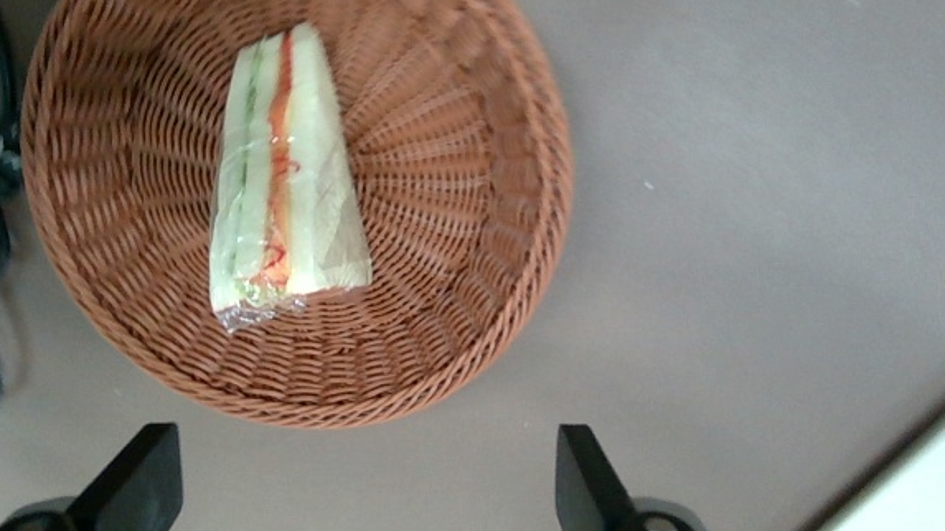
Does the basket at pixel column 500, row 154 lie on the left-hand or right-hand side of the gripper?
Right, as far as I can tell.

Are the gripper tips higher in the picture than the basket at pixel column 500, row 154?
No.

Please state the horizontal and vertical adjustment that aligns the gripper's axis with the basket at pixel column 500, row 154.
Move 5.7 cm right and 6.0 cm up.

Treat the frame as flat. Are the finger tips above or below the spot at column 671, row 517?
The finger tips appear above the spot at column 671, row 517 in the frame.

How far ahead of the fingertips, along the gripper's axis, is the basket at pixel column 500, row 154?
Around 20.6 cm forward.

